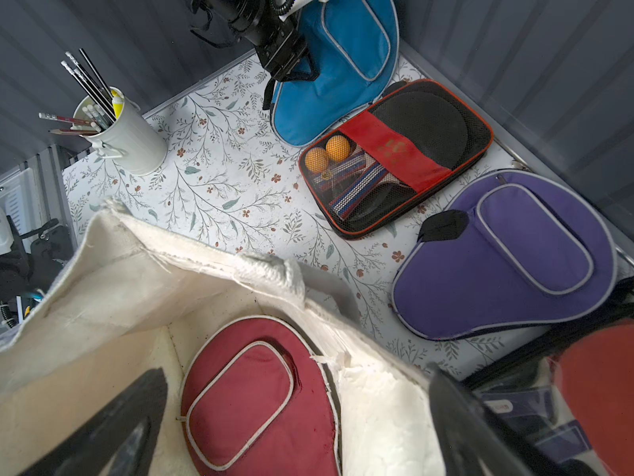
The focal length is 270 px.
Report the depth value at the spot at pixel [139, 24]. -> The depth is 47.0 centimeters.
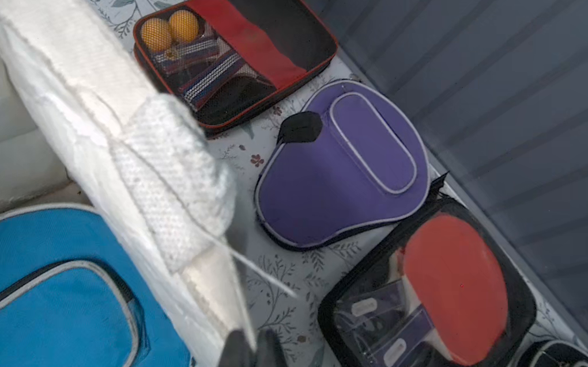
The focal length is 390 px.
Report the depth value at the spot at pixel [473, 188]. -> The depth is 61.5 centimeters.
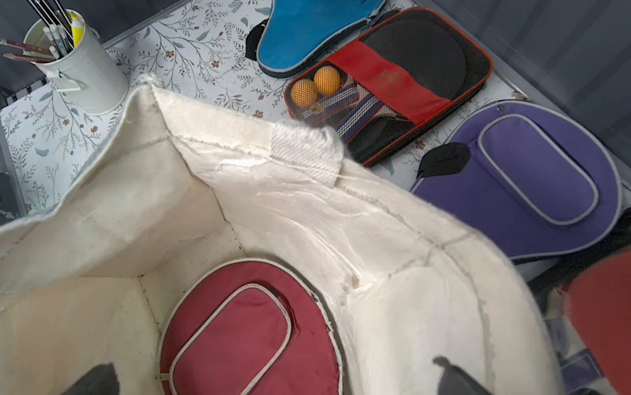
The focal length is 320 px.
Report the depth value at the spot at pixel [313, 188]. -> The depth is 19.4 centimeters.
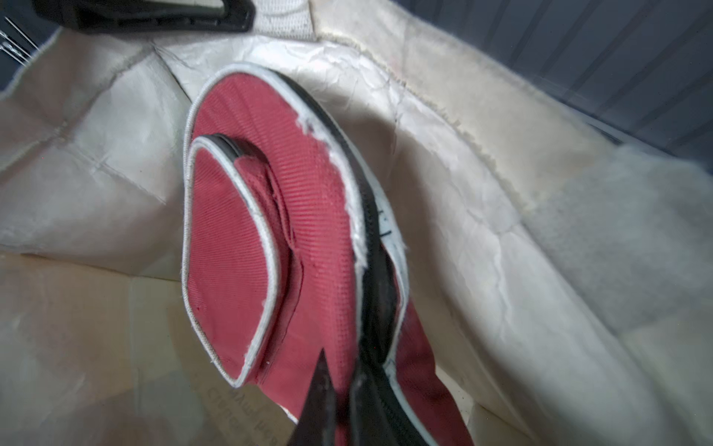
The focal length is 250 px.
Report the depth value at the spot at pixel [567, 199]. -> The depth is 6.2 centimeters.
